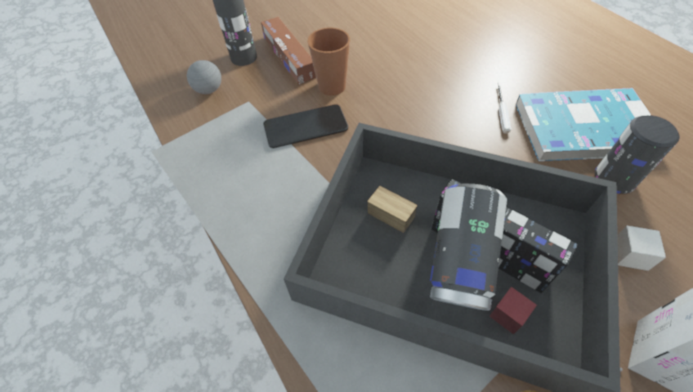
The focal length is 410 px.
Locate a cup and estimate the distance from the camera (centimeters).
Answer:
(330,61), 76.2 centimeters

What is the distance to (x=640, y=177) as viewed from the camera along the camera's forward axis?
0.64m

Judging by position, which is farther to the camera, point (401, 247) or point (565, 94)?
point (565, 94)

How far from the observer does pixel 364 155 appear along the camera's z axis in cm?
73.1

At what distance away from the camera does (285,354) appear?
544mm

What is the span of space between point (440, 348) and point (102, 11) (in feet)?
3.76

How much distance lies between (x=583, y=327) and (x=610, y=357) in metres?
0.09

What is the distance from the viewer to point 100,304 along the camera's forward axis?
149.2 cm

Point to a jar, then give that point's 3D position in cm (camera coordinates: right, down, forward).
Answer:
(468, 246), at (14.1, 5.8, 47.0)

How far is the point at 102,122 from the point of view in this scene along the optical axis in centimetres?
204.8

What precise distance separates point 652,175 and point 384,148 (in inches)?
18.16

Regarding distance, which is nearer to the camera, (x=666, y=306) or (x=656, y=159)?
(x=666, y=306)

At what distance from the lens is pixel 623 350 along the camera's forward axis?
0.53 m

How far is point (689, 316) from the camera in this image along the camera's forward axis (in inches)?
17.48

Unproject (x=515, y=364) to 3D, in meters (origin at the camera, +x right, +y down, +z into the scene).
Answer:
(0.199, 0.199, 0.479)

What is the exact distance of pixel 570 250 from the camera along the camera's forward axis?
51.3 centimetres

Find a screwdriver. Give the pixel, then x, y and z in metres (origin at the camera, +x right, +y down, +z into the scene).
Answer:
(503,113), at (0.299, -0.156, 0.775)

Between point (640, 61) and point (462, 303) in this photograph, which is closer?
point (462, 303)

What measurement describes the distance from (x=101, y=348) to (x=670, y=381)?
1559mm

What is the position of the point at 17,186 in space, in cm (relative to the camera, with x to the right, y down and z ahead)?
(-147.5, -4.2, 182.6)

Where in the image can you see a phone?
(305, 126)
